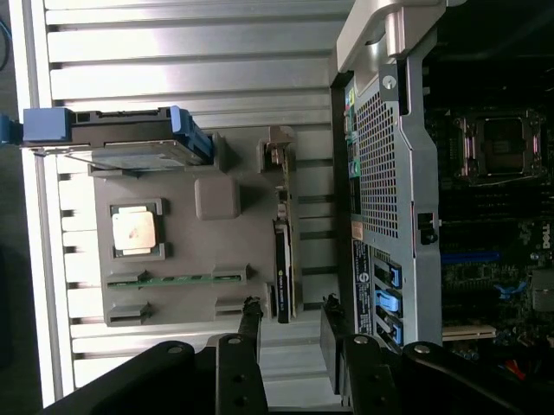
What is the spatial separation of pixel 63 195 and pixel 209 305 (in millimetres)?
200

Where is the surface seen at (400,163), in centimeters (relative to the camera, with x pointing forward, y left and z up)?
(22.4, -8.2, 3.1)

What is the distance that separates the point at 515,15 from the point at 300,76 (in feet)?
0.63

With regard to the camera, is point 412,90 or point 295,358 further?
point 295,358

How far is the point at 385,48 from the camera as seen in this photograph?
0.743 ft

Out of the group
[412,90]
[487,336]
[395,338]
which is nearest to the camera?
[412,90]

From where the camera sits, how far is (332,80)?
1.131ft

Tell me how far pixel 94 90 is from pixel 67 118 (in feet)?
0.60

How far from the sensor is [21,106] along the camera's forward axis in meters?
0.36

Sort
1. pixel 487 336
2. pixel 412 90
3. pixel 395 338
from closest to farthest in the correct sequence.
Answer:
pixel 412 90
pixel 395 338
pixel 487 336

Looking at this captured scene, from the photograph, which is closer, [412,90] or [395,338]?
[412,90]

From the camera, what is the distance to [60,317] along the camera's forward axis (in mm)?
375

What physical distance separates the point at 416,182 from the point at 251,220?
0.20m

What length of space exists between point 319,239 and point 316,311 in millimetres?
82

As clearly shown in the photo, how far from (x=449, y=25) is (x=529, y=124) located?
0.17m

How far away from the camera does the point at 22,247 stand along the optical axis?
1.25 m

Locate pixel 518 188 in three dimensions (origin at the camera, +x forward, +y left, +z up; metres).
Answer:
(0.361, -0.259, 0.024)

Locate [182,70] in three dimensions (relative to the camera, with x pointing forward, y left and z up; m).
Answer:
(0.368, 0.102, 0.153)

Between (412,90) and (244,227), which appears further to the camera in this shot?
(244,227)

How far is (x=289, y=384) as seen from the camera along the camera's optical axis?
0.38 meters

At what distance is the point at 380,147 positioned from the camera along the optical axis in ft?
0.86

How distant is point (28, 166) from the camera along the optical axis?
0.37m

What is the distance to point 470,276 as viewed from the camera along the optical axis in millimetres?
365
